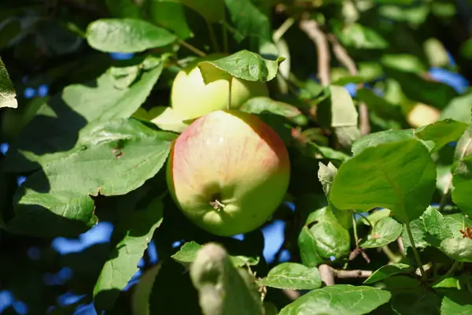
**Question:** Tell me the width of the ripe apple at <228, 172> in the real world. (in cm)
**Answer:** 7

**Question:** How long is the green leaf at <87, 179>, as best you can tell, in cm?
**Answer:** 11

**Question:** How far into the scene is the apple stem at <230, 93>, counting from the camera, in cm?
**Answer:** 54

